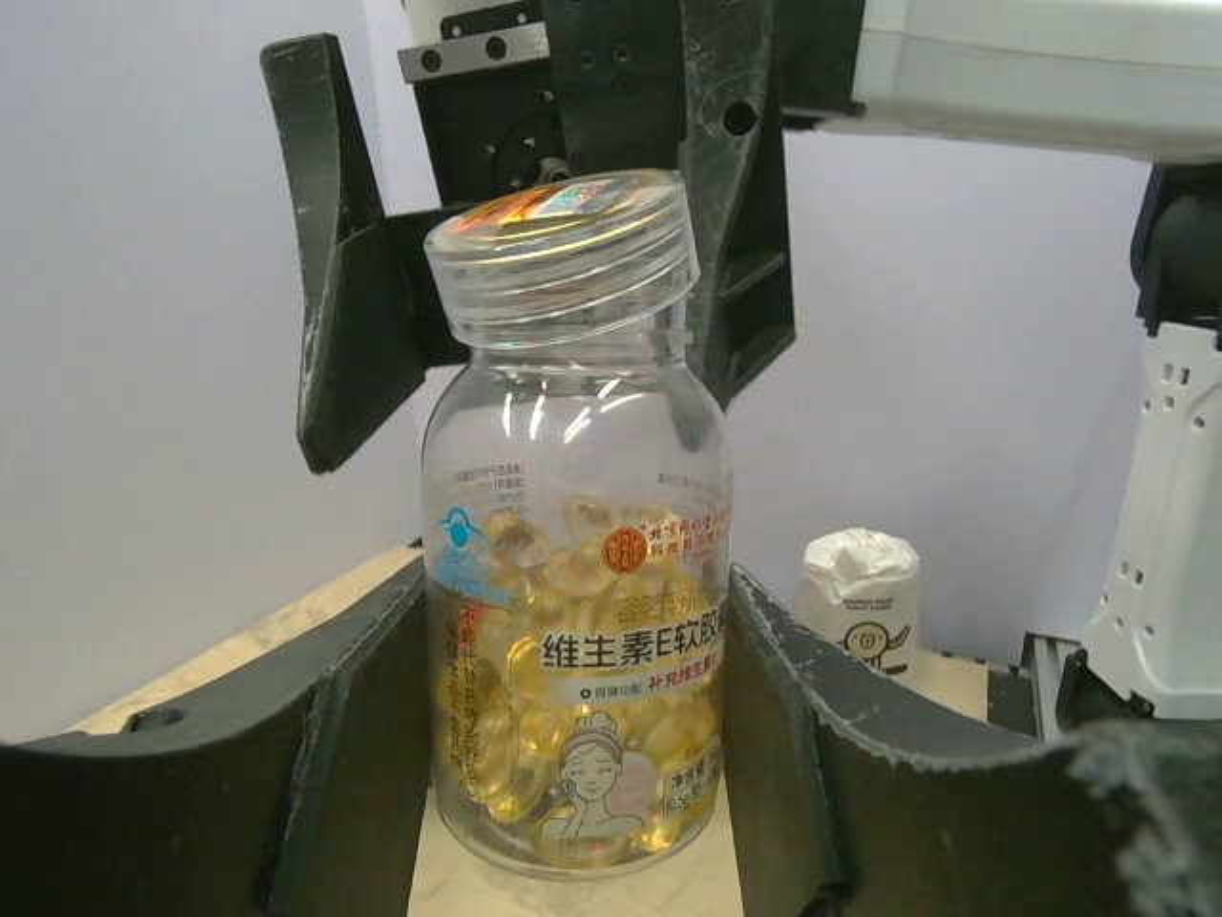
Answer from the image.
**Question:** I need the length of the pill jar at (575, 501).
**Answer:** 102 mm

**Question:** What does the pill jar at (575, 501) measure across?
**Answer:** 46 mm

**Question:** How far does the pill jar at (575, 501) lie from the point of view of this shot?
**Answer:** 102 mm

